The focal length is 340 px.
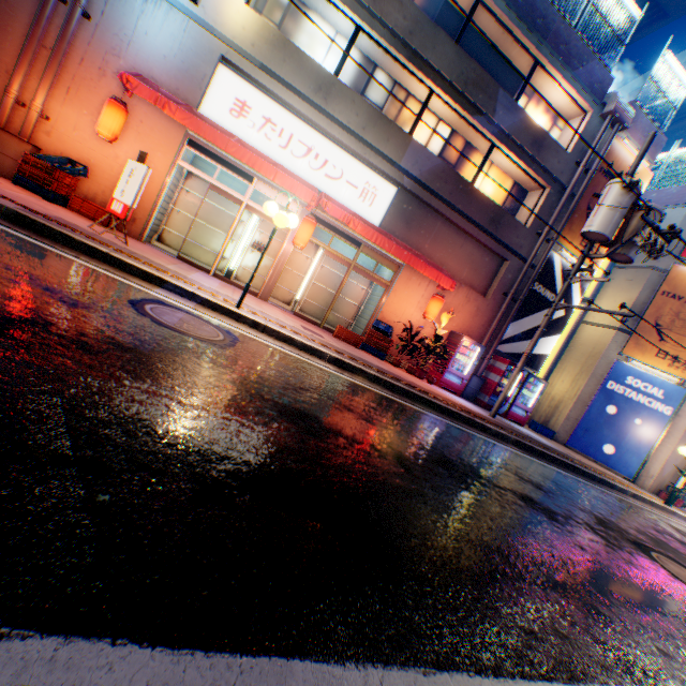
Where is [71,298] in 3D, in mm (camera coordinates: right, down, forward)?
(-2672, -437, 3373)

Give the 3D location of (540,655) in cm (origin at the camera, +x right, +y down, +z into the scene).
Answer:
(103, 163, 179)

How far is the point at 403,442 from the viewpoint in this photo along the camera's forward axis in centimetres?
430

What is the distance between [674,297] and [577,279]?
7.72 m

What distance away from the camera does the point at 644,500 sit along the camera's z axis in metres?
11.1

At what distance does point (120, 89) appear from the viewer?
8625mm

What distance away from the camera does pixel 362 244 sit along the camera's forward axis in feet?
37.4

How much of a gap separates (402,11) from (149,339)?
12.2 meters

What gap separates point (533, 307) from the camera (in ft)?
44.4

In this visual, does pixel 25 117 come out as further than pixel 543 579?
Yes

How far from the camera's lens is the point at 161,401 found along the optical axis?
2.35 metres

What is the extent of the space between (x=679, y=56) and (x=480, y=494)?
1425 inches

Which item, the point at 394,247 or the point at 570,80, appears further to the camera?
the point at 570,80

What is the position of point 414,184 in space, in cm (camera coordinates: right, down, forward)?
(234, -519, 1127)

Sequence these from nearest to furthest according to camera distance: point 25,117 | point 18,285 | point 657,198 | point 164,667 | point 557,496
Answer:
point 164,667, point 18,285, point 557,496, point 25,117, point 657,198

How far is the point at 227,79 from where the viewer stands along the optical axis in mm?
9391

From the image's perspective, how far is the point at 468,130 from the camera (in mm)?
11852

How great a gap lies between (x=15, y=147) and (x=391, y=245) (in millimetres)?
9619

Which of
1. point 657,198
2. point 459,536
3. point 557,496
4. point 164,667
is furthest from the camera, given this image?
point 657,198

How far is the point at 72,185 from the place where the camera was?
27.1 feet

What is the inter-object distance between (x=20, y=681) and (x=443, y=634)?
1566 millimetres

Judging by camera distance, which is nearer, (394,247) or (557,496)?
(557,496)

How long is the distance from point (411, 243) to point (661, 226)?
1255 centimetres
